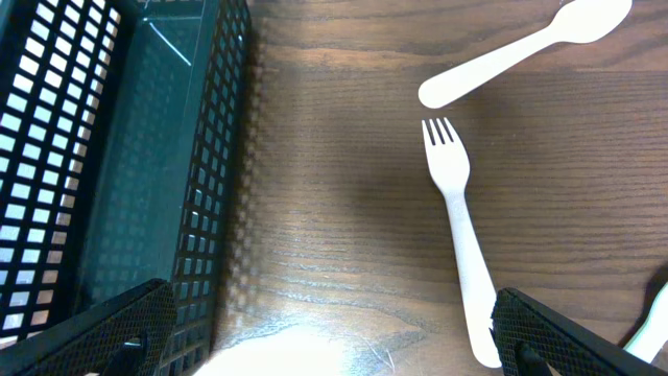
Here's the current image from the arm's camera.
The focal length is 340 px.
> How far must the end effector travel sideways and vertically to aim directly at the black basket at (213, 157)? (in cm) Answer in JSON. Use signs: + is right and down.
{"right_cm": -7.1, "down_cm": -0.3}
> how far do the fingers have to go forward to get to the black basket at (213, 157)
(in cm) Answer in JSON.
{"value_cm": 11.9}
